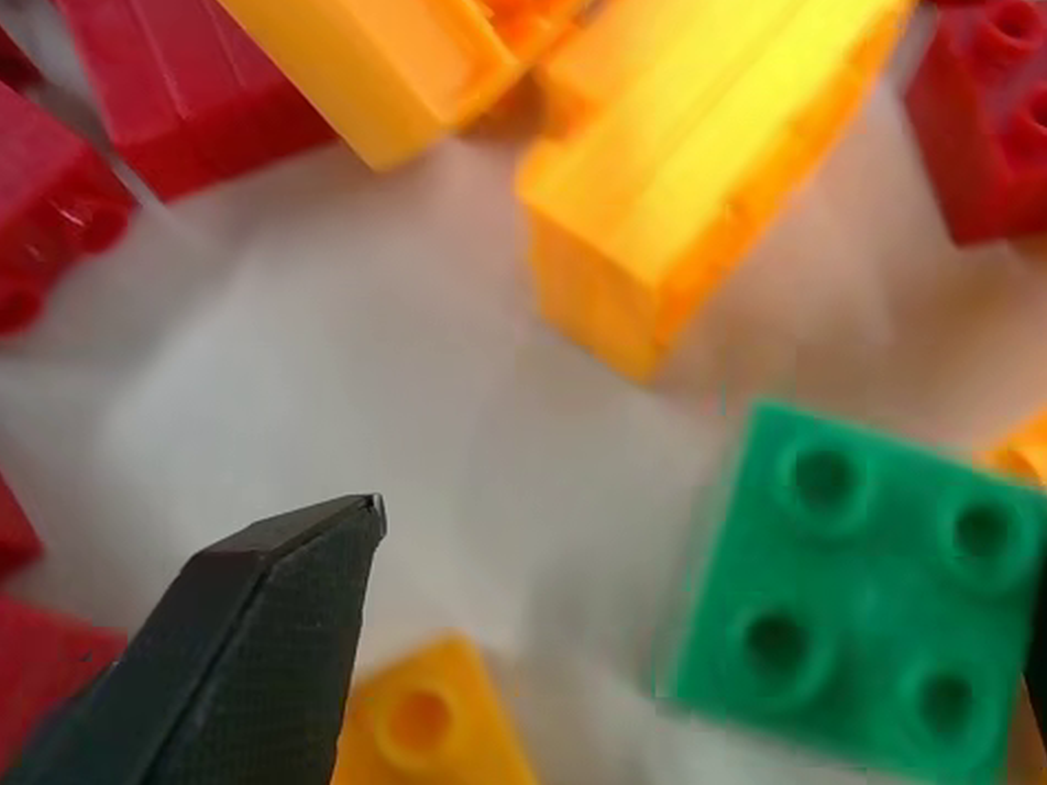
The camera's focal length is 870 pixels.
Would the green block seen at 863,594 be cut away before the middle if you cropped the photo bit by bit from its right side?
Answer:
Yes
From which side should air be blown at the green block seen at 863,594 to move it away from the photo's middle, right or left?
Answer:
Left
